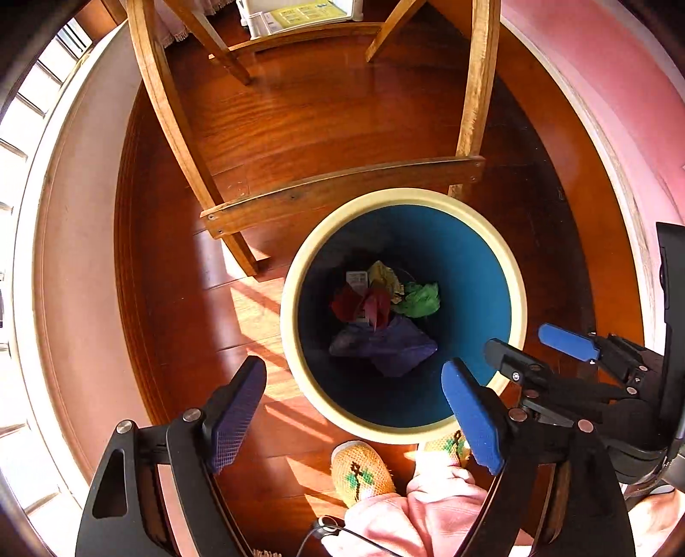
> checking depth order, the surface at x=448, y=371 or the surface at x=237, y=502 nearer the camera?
the surface at x=448, y=371
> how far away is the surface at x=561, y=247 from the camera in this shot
50.9 cm
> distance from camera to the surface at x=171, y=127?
19.8 cm
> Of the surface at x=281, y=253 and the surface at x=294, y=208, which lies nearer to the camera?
the surface at x=294, y=208
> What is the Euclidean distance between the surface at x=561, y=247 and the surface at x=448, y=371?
65.3 cm
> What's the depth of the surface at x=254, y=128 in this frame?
50.9 cm
